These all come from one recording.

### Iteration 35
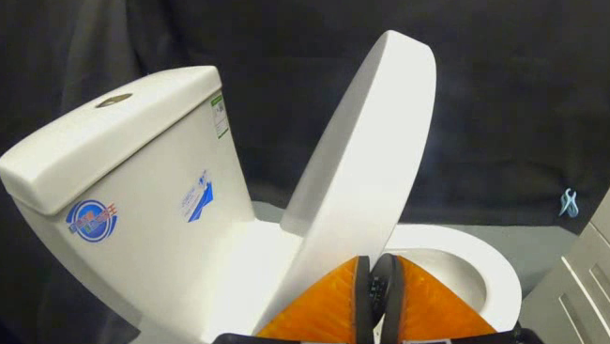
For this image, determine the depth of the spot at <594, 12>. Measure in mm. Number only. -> 550
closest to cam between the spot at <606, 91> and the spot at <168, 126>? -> spot at <168, 126>
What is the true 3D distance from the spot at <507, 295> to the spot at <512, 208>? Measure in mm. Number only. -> 1046
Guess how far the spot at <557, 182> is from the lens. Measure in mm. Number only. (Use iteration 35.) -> 1067
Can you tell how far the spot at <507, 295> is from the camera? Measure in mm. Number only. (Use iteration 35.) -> 403

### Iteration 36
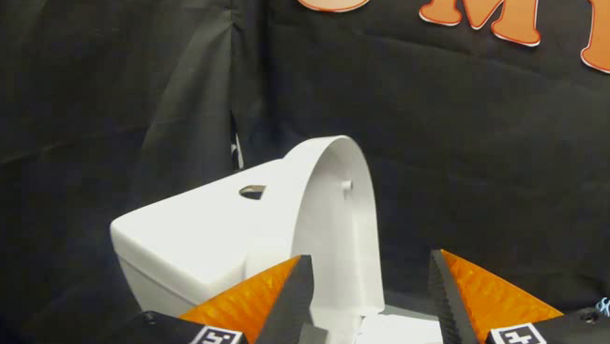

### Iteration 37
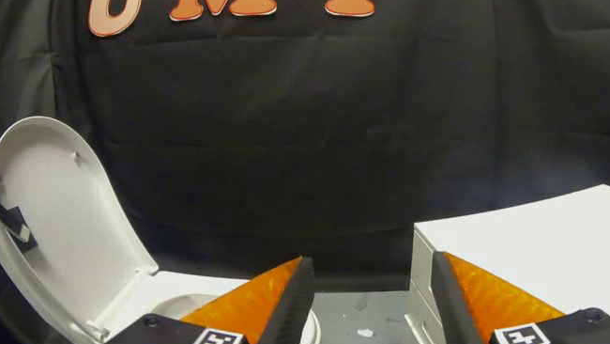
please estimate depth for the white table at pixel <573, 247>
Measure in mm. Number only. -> 326
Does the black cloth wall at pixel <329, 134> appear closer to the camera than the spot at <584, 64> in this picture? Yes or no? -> no
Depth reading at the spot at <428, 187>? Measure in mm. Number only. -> 1227
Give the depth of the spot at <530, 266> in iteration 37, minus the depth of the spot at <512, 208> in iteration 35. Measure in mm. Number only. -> -894
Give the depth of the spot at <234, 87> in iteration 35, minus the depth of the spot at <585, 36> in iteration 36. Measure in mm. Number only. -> 542
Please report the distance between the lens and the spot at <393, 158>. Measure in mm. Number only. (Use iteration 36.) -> 1040
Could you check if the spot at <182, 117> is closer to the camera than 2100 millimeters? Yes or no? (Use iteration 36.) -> yes
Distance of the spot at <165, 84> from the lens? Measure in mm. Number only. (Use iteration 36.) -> 893
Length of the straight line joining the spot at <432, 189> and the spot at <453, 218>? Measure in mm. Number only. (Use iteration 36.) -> 163
